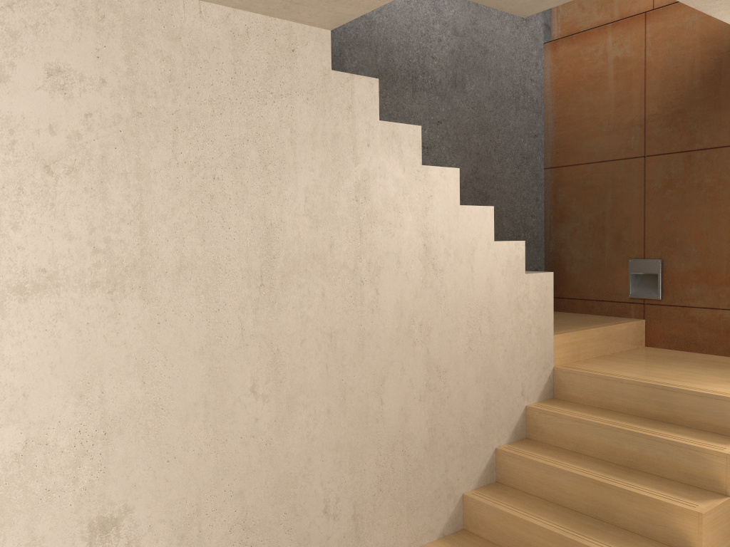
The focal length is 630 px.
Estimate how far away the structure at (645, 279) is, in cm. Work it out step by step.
Edge pixels: (645, 259), (645, 298)
Real span ≈ 26.3 cm
Span in pixels = 298 - 259 = 39 px
Distance from the camera = focal length × real span / span in pixels = 630 × 26.3 / 39 = 424.8 cm
